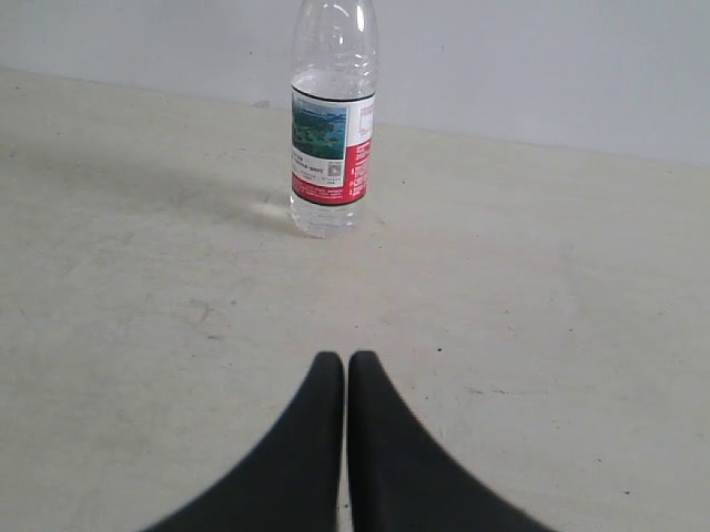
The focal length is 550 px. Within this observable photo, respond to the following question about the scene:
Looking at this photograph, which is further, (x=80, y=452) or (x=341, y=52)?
(x=341, y=52)

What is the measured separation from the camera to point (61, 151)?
561mm

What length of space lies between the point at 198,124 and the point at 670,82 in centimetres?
52.3

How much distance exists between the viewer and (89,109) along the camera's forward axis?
65.5 cm

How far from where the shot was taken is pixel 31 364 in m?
0.335

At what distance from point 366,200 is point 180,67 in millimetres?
333

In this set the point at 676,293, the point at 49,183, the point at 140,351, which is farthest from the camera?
the point at 49,183

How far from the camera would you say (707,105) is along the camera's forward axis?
23.41 inches

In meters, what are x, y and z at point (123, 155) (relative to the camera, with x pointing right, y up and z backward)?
(-0.235, 0.090, -0.563)

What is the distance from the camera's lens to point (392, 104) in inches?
25.94

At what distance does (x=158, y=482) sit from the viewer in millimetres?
278

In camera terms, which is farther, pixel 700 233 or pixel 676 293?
pixel 700 233

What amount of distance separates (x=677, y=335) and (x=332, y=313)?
0.815 feet

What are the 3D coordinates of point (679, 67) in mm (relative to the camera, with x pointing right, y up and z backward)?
(340, 185, -576)

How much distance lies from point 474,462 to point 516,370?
0.260ft

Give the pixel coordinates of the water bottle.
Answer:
(331, 145)

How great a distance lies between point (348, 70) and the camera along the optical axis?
0.396 m

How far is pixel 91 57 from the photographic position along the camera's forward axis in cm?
70.3
